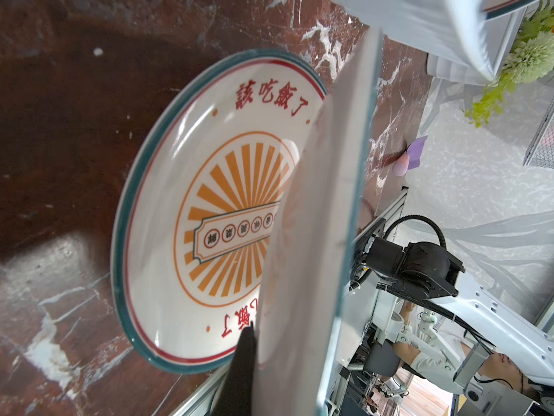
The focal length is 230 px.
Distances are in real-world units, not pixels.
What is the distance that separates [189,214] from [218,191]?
22mm

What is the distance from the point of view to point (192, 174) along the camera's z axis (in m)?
0.121

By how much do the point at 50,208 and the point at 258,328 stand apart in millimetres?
97

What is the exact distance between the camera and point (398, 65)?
1.175 ft

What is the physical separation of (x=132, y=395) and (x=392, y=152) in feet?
1.674

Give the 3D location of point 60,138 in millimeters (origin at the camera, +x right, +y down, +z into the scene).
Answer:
(-87, -26, 89)

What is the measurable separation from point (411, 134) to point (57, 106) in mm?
617

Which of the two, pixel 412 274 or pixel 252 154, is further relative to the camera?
pixel 412 274

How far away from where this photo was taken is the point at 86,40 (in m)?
0.087

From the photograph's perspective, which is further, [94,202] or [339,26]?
[339,26]

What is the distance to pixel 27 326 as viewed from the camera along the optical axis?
3.86 inches

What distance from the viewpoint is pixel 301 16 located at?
0.172 meters

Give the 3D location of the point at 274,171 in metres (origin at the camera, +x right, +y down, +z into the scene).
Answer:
(-0.003, -0.025, 0.173)

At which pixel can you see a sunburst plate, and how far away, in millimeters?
(229,225), 155 millimeters

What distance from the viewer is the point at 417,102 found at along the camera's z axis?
1.677 feet

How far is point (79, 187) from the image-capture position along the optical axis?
99 millimetres

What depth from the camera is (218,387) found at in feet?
0.757

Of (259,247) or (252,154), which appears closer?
(252,154)
